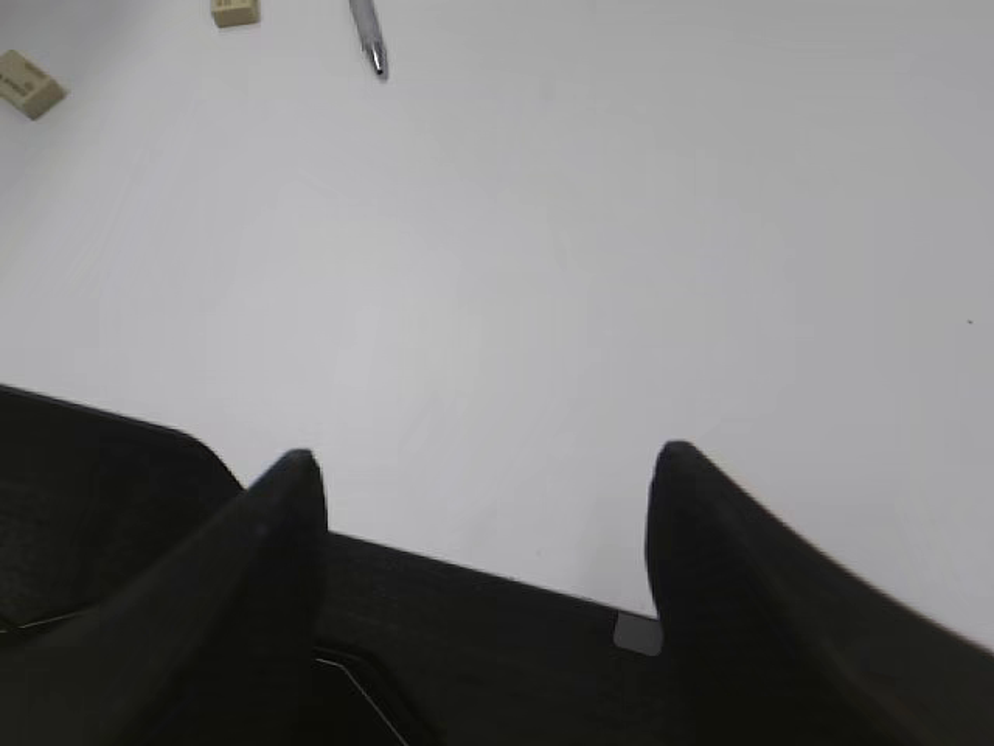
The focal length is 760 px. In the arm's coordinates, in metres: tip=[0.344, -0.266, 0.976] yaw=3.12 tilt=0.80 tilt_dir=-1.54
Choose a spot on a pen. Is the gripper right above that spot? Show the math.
Pen: pixel (367, 24)
Spot straight below the gripper: (507, 584)
Error right in the picture ≈ -0.067 m
Error up in the picture ≈ 0.275 m
Picture right, in the arm's axes = (cos(yaw), sin(yaw)) = (cos(3.12), sin(3.12)) = (-1.000, 0.022)
Picture up, in the arm's axes = (-sin(yaw), cos(yaw)) = (-0.022, -1.000)
Move = error right × picture right + error up × picture up = -0.067 × (-1.000, 0.022) + 0.275 × (-0.022, -1.000) = (0.061, -0.276) m
New position = tip + move = (0.344, -0.266) + (0.061, -0.276) = (0.405, -0.542) m
Length of the move = √(0.061² + (-0.276)²) = 0.283 m
Lined up (within 0.02 m)? 0.283 ≥ 0.02, so no
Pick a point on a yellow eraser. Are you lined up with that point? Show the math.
Yellow eraser: pixel (28, 86)
Spot straight below the gripper: (507, 584)
Error right in the picture ≈ -0.226 m
Error up in the picture ≈ 0.231 m
Picture right, in the arm's axes = (cos(yaw), sin(yaw)) = (cos(3.12), sin(3.12)) = (-1.000, 0.022)
Picture up, in the arm's axes = (-sin(yaw), cos(yaw)) = (-0.022, -1.000)
Move = error right × picture right + error up × picture up = -0.226 × (-1.000, 0.022) + 0.231 × (-0.022, -1.000) = (0.221, -0.236) m
New position = tip + move = (0.344, -0.266) + (0.221, -0.236) = (0.565, -0.502) m
Length of the move = √(0.221² + (-0.236)²) = 0.323 m
Lined up (within 0.02 m)? 0.323 ≥ 0.02, so no
